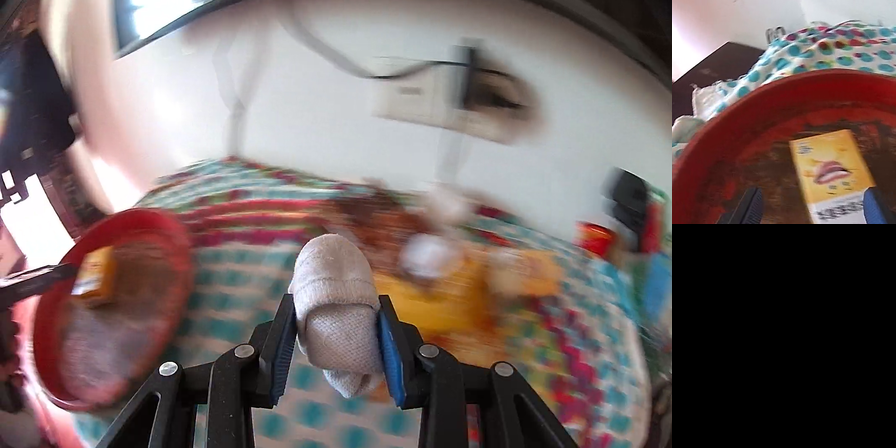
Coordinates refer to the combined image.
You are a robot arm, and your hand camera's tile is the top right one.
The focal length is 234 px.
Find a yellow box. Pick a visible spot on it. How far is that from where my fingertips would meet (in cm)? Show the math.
Where the fingertips would meet: at (812, 188), depth ≈ 13.1 cm
Yellow box: at (832, 185), depth ≈ 16.7 cm
Ahead = object depth − fingertip depth = 16.7 − 13.1 = 3.6 cm
Right of the fingertips ≈ 1.5 cm
Down from the fingertips ≈ 0.7 cm
Total distance = √(ahead² + right² + down²) = √(3.6² + 1.5² + 0.7²) = 4.0 cm
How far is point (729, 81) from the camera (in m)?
0.511
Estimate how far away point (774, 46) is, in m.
0.457
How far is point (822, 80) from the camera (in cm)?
24.2
